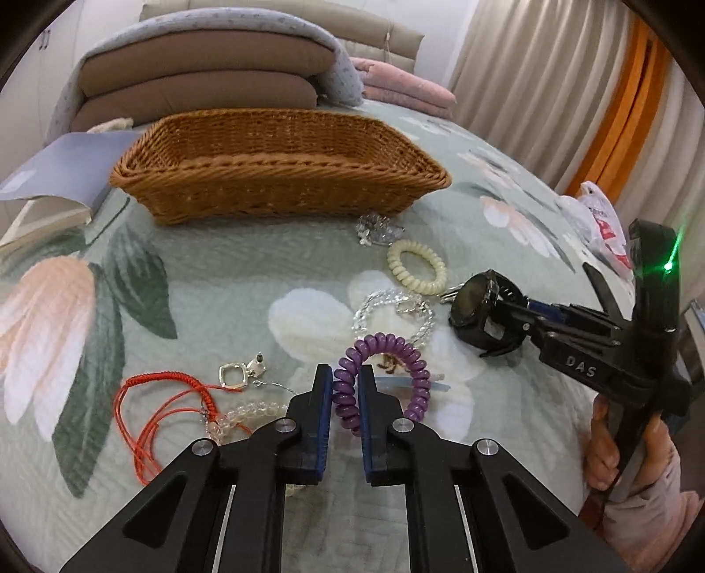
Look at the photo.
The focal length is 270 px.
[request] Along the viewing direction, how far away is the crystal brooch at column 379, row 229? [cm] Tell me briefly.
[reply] Depth: 23.4 centimeters.
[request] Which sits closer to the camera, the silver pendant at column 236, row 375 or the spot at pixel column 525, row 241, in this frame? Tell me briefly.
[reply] It looks like the silver pendant at column 236, row 375 is nearer.
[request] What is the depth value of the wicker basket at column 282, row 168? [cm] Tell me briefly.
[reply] Around 16.0 centimeters.
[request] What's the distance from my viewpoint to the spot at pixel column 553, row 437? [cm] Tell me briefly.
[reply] I'd estimate 14.4 centimeters.
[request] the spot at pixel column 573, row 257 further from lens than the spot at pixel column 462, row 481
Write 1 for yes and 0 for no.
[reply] 1
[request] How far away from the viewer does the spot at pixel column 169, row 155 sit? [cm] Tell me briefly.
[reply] Roughly 21.8 centimeters from the viewpoint.
